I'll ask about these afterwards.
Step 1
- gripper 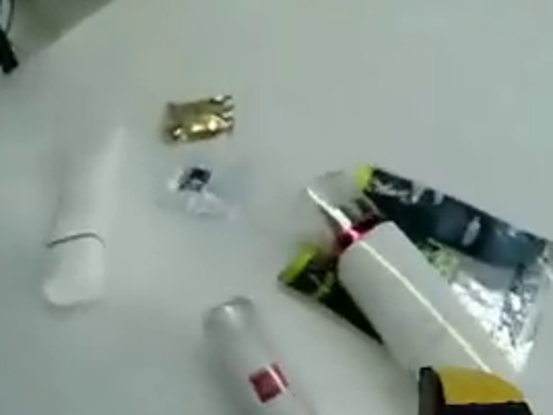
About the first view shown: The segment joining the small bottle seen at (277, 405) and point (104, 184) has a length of 21.7 cm.
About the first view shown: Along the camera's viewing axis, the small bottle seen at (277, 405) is 18.8 cm out.
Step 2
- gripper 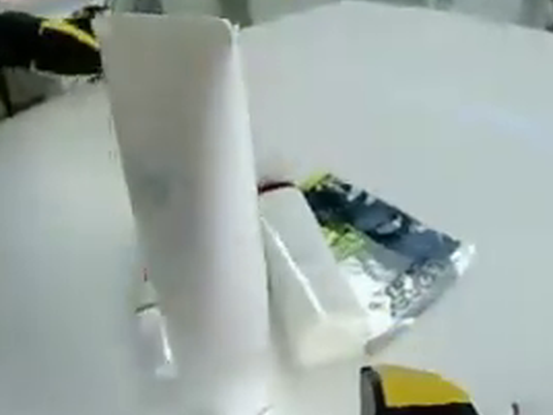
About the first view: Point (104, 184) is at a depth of 31.7 cm.
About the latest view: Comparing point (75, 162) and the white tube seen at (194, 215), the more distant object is point (75, 162).
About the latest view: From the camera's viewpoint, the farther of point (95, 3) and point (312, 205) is point (95, 3).
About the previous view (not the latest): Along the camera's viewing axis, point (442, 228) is 27.7 cm out.
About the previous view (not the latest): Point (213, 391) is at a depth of 22.3 cm.
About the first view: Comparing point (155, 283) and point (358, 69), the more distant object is point (358, 69).
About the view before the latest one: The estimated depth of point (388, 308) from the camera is 21.5 cm.
